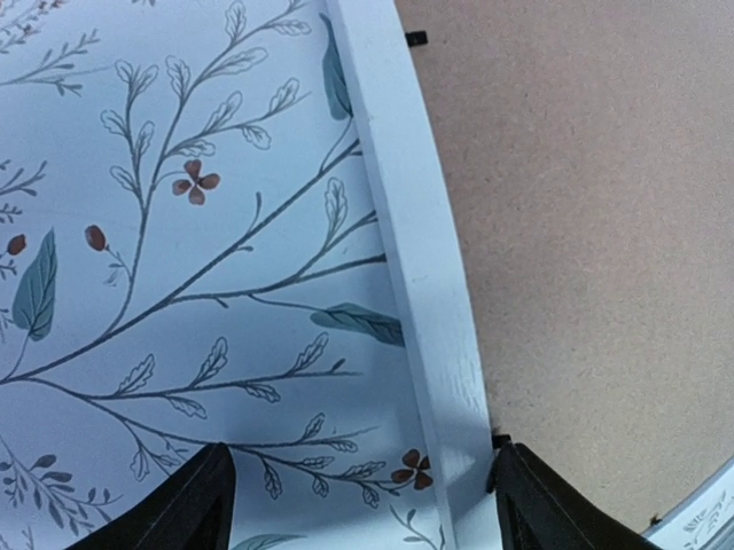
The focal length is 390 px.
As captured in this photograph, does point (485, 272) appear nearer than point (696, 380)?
Yes

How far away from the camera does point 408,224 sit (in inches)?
3.59

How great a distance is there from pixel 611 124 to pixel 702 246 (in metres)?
0.07

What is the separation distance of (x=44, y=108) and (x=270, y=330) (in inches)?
3.93

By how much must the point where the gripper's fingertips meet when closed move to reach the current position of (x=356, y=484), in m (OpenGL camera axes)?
(-0.003, -0.011, -0.009)

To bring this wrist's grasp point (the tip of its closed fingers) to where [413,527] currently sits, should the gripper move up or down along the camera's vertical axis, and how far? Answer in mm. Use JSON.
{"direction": "down", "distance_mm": 31}

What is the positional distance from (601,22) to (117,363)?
0.21 metres

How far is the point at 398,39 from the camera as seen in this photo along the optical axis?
91 mm

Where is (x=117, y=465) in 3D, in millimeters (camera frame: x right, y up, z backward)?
(-74, -59, -92)

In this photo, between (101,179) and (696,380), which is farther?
(696,380)

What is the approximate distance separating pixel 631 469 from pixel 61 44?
0.26m

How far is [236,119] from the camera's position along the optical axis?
0.10 meters

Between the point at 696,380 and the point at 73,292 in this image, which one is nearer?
the point at 73,292

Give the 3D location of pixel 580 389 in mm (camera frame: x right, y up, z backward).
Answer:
(73, -40, -113)

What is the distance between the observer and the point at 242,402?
9.8 centimetres

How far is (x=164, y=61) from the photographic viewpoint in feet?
0.30

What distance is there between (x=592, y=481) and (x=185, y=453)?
14.1 cm

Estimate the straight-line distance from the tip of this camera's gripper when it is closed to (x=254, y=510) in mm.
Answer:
39

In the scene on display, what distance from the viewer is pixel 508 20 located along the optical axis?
0.351ft

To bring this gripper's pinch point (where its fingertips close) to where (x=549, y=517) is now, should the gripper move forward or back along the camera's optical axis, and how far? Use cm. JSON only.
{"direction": "back", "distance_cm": 3.2}

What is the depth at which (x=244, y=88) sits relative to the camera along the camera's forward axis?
96 millimetres

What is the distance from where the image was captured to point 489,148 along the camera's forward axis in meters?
0.11

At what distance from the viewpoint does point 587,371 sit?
11.3cm

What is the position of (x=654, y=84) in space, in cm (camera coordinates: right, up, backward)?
(12.1, 7.7, -11.9)

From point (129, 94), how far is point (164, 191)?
3.3 centimetres
